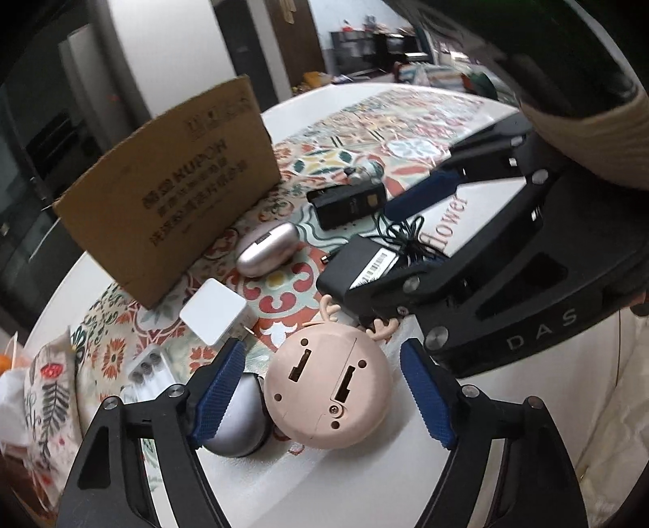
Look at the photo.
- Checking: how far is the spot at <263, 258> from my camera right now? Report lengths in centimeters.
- 19.4 cm
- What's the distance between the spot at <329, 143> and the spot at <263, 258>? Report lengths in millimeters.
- 270 mm
